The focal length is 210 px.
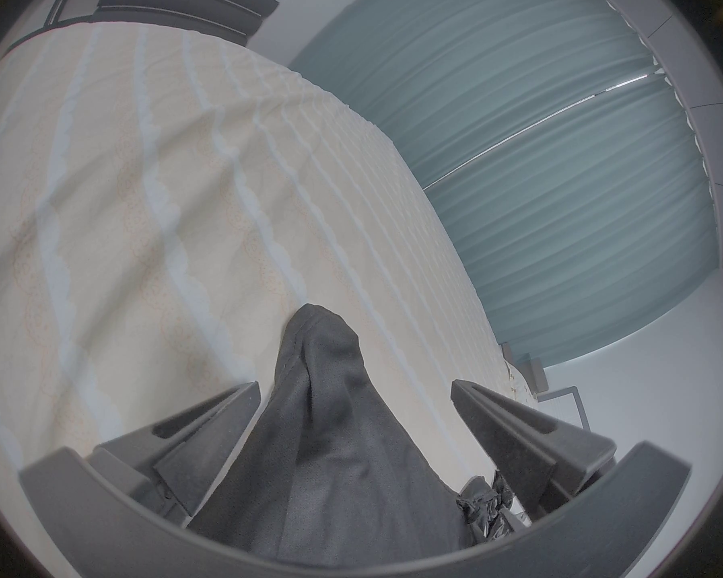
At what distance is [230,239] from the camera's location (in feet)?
0.423

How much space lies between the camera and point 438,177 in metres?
1.195

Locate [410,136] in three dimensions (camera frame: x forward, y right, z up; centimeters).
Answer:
(115.7, 32.9, 99.1)

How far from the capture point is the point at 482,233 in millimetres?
1227

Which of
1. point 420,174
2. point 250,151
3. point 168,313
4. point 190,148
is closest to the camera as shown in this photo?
point 168,313

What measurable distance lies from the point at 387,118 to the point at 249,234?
153.1cm

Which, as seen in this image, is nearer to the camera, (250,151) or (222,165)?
(222,165)

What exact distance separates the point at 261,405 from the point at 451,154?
148.8 centimetres

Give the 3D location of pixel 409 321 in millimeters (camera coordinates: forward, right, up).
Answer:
(297, 70, -47)

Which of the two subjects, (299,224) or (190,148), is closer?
(190,148)

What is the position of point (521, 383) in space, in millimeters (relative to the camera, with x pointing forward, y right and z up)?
(1008, 961, -569)

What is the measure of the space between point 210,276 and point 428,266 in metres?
0.455

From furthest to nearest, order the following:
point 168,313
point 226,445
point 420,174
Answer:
1. point 420,174
2. point 168,313
3. point 226,445

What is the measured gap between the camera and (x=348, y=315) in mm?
199

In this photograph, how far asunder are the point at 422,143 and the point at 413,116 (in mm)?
196

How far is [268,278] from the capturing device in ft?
0.476

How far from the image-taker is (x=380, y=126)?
1202mm

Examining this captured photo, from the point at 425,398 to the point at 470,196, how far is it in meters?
1.315

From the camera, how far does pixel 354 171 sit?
0.360 meters

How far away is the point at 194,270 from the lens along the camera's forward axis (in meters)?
0.102

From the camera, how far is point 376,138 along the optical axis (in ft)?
2.297

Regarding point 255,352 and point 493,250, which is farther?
point 493,250

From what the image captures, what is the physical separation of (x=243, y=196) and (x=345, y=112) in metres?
0.639
